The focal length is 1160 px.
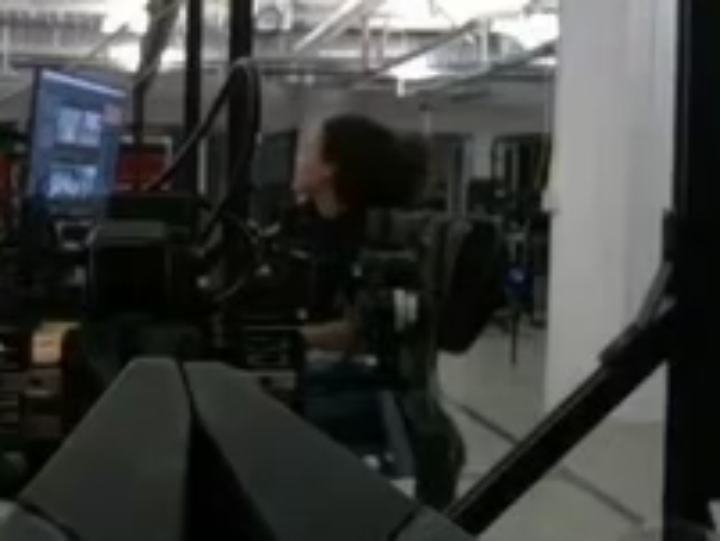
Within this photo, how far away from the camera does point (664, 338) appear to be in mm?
807

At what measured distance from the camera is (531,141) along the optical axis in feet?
17.79

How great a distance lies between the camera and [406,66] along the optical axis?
5506 mm

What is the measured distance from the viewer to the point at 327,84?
5.48 meters

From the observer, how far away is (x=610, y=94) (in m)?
4.82

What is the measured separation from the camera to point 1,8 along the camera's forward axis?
17.101ft

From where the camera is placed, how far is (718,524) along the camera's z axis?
31.85 inches

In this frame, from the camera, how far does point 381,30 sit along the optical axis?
545.1cm
